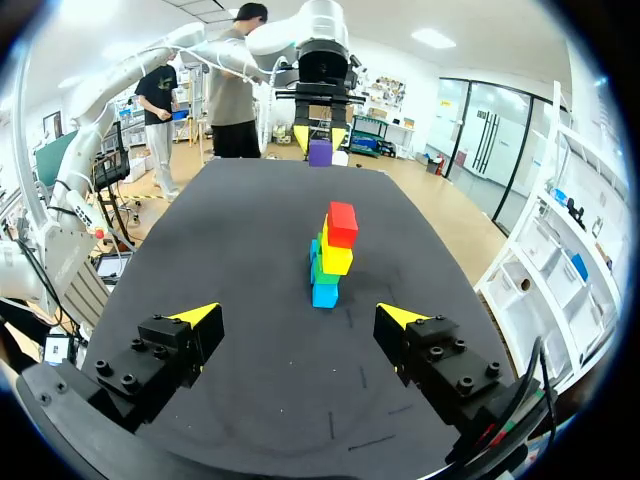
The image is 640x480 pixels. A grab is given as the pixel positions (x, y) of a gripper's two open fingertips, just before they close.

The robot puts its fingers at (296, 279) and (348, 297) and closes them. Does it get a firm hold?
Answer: No

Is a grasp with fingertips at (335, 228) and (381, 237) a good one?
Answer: No

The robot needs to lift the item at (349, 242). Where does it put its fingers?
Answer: [[318, 237], [358, 243]]

